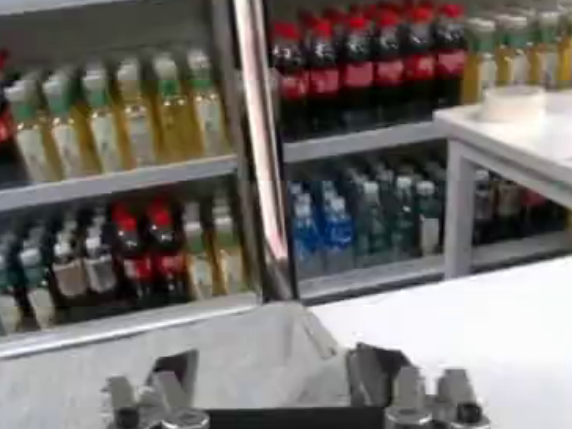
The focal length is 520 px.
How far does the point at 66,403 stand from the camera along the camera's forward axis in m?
0.328

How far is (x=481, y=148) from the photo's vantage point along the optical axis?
91.5cm

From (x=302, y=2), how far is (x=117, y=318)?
0.883 metres

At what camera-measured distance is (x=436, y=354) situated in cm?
34.5

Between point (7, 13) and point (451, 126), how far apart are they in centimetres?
83.3

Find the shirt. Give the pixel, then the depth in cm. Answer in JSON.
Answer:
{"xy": [58, 417], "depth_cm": 31.7}

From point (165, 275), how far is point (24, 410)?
84.5 cm

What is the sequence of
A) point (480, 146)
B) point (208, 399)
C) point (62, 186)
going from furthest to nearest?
point (62, 186)
point (480, 146)
point (208, 399)

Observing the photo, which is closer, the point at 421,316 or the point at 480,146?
the point at 421,316

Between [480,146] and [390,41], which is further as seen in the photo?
[390,41]

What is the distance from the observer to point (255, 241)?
1.155m

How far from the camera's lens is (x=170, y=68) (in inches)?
41.60

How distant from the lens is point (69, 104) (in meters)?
1.048

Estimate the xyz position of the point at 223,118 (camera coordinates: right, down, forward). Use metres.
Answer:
(-0.131, -0.199, 1.105)

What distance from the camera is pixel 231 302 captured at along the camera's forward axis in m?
1.194

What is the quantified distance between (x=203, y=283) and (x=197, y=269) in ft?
0.127

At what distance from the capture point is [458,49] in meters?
1.158

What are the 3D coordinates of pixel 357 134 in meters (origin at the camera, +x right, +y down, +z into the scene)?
(0.151, -0.168, 1.128)
